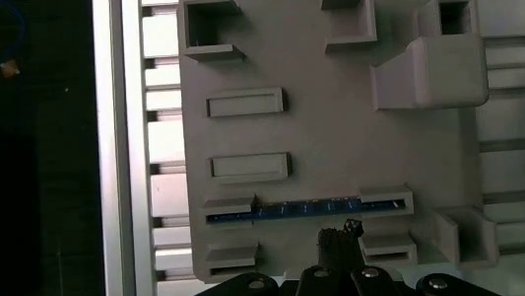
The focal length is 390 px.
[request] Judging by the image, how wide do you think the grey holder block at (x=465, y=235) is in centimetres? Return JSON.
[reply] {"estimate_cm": 4}
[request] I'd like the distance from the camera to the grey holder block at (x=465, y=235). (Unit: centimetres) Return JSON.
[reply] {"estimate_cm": 27}
